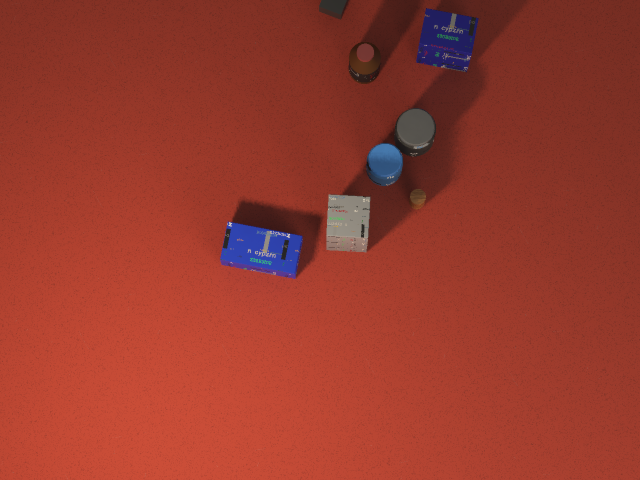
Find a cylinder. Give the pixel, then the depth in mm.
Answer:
(417,199), 4657 mm

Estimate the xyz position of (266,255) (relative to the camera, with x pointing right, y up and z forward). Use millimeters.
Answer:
(-93, -27, 4625)

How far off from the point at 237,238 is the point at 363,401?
36.4 cm

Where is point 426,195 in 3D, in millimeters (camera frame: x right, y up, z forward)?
(189, 79, 4719)

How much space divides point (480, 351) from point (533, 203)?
28.0cm

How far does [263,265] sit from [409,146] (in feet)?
1.078

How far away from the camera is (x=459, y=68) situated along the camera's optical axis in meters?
4.726

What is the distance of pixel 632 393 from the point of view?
4.672 metres

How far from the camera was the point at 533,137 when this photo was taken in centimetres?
473.2

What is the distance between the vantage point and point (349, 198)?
14.828 ft

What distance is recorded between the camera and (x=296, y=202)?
4.718 meters

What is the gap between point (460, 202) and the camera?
4.717m

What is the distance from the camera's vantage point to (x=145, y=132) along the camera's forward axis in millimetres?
4735

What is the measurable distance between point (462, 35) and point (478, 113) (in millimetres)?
202

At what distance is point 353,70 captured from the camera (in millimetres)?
4663
